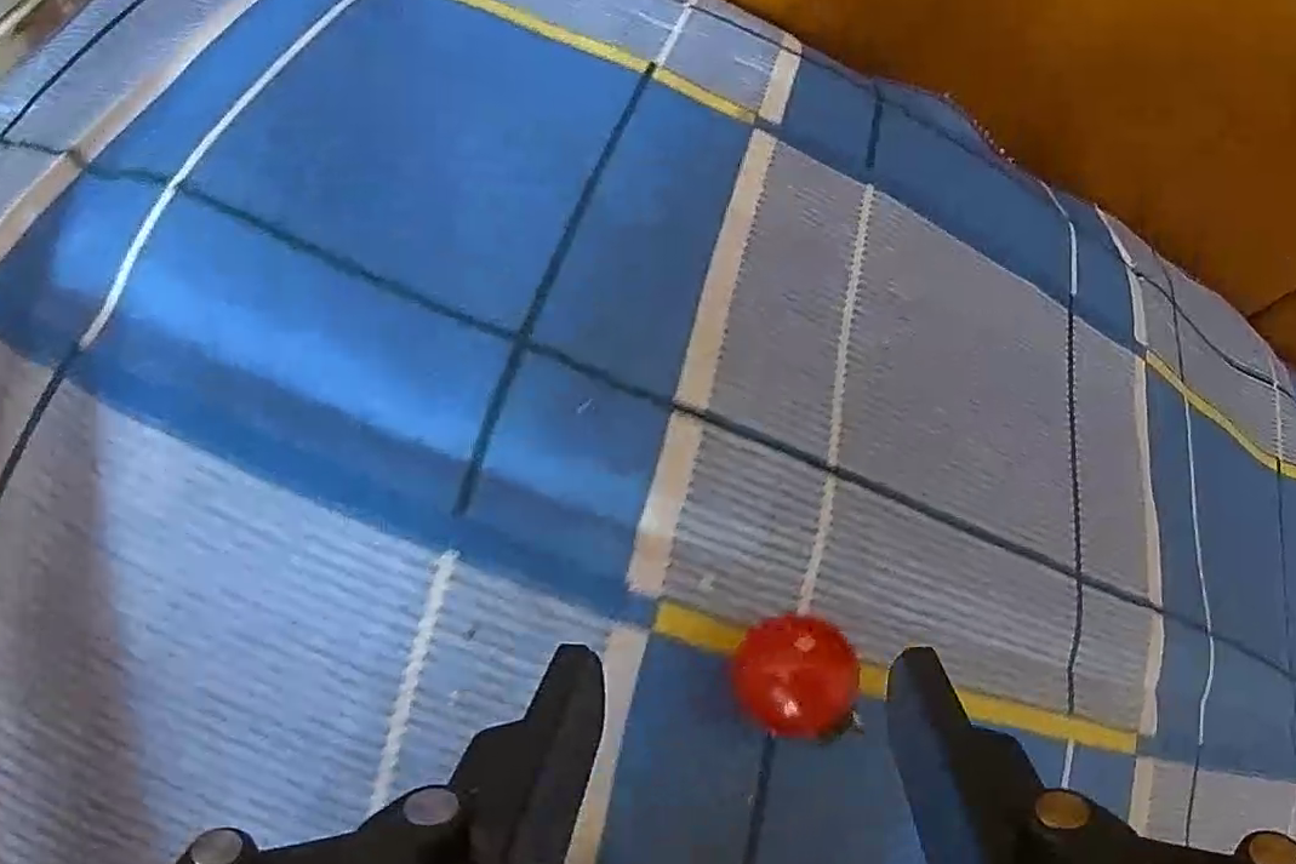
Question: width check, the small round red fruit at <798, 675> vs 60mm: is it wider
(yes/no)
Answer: no

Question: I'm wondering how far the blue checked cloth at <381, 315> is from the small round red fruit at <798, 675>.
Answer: approx 11.4cm

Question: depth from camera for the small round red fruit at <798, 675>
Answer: The depth is 14.4cm.

